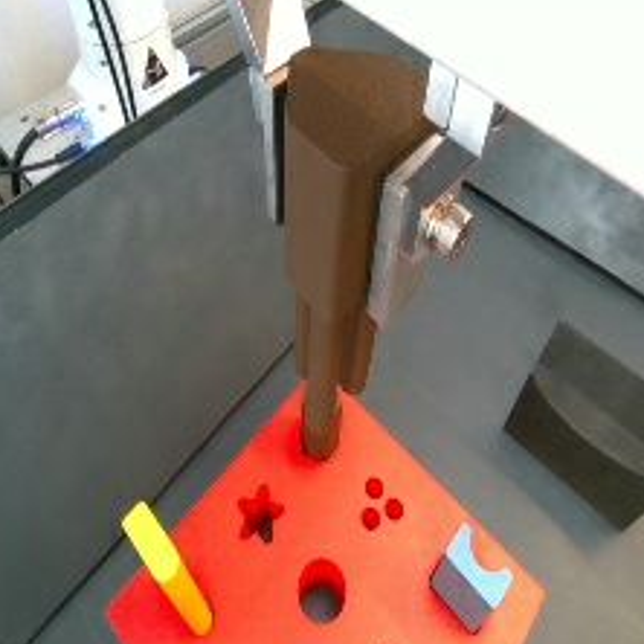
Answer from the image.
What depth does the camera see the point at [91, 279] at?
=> 38.0 centimeters
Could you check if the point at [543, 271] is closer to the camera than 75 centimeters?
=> yes
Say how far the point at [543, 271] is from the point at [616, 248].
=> 8.1 centimeters
